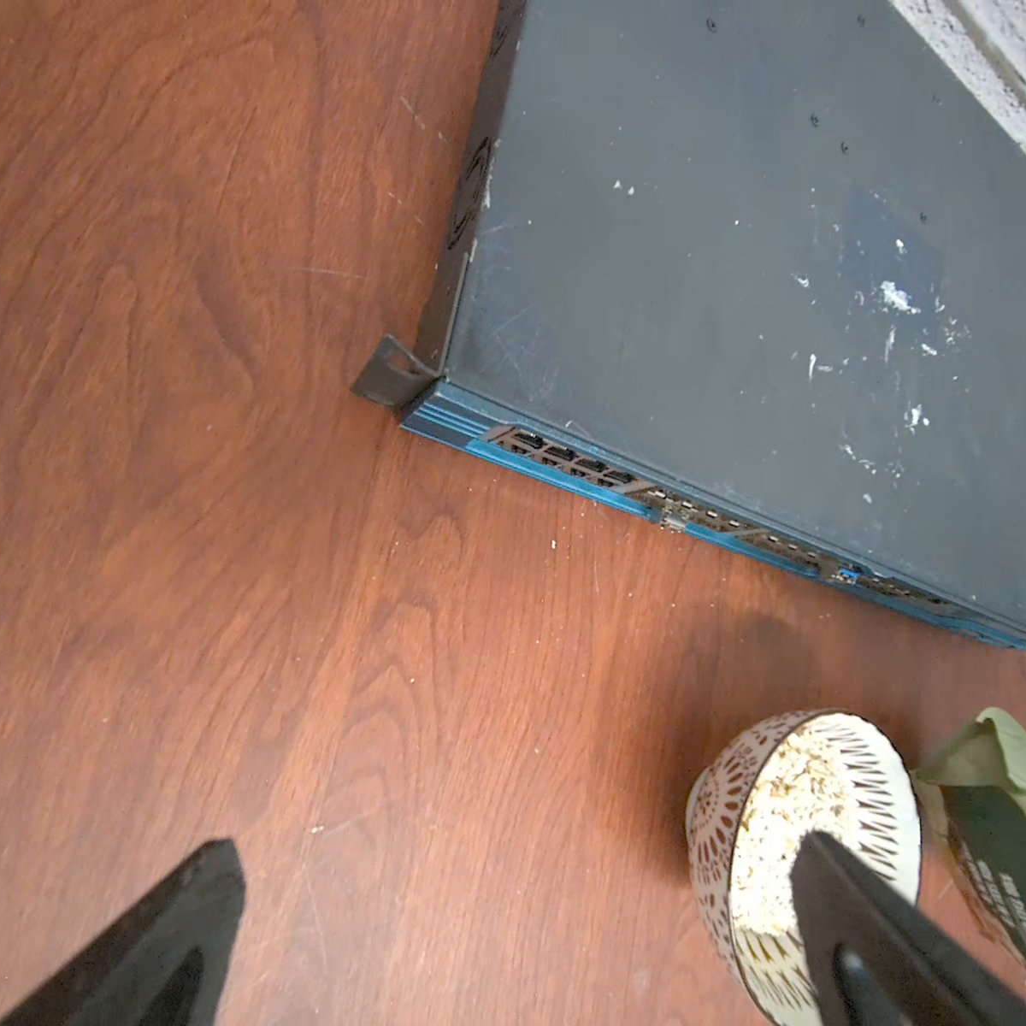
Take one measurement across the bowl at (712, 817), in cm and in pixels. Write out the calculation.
Physical size ≈ 11.1 cm
Edge pixels: (719, 954), (885, 736)
Size in pixels = √((885 - 719)² + (954 - 736)²) = 274 px
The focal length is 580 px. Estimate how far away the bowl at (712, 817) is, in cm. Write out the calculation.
Depth = focal length · physical size / size in pixels = 580 · 11.1 / 274 = 23.5 cm
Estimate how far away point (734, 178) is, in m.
0.245
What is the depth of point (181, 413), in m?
0.183
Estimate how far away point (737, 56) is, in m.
0.249
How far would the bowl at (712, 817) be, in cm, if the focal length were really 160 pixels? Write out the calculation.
Depth = focal length · physical size / size in pixels = 160 · 11.1 / 274 = 6.5 cm
